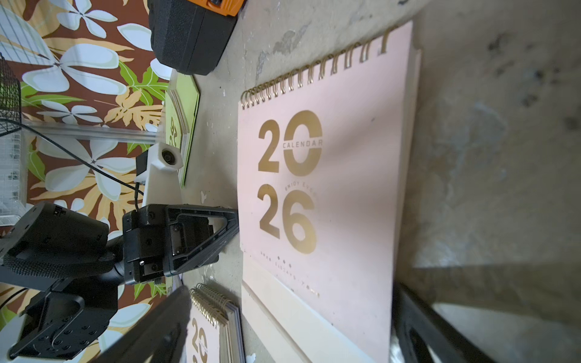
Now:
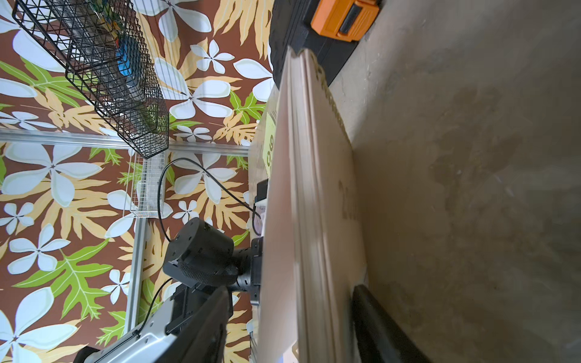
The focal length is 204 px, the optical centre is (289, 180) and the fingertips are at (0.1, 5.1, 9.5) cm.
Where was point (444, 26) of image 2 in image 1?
[291, 8]
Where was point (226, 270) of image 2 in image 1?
[99, 259]
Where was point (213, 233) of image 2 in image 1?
[71, 219]
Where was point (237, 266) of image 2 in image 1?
[115, 252]
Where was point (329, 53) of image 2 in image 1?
[204, 25]
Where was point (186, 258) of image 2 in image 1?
[21, 252]
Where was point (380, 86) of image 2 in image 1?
[253, 65]
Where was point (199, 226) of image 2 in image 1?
[43, 210]
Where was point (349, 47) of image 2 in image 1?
[226, 22]
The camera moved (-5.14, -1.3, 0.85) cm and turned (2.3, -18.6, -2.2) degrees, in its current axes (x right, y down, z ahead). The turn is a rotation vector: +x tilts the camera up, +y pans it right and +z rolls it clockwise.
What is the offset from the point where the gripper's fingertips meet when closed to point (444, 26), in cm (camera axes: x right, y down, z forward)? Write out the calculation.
In image 1: (291, 8)
Lens distortion: small
Corrected for the turn = (291, 8) rotated by (-2.3, 18.6, 2.2) degrees = (366, 13)
Parallax in x = 366 - 444 = -78 px
Pixels from centre = 366 - 289 = 77 px
Depth = (focal length · move right - pixels from centre · move ahead) / parallax = (204 · (-5.14) - 77 · 0.85) / (-78) = (-1048.56 - 65.45) / (-78) = -1114.01 / (-78) = 14.3 cm
Right of the camera ≈ 10.9 cm
Down from the camera ≈ -10.1 cm
From the fingertips = (right, down, depth) - fingertips = (10.9, -10.1, 14.3) - (0.1, 5.1, 9.5) = (10.8, -15.2, 4.8) cm
Would closing now pinch that exact spot? no
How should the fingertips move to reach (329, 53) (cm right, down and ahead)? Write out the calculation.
In image 1: (204, 25)
Lens distortion: small
Corrected for the turn = (204, 25) rotated by (-2.3, 18.6, 2.2) degrees = (281, 46)
Parallax in x = 281 - 329 = -48 px
Pixels from centre = 281 - 289 = -8 px
Depth = (focal length · move right - pixels from centre · move ahead) / parallax = (204 · (-5.14) - (-8) · 0.85) / (-48) = (-1048.56 - (-6.8)) / (-48) = -1041.76 / (-48) = 21.7 cm
Right of the camera ≈ 4.3 cm
Down from the camera ≈ -12.7 cm
From the fingertips = (right, down, depth) - fingertips = (4.3, -12.7, 21.7) - (0.1, 5.1, 9.5) = (4.2, -17.8, 12.2) cm
Would closing now pinch that exact spot? no
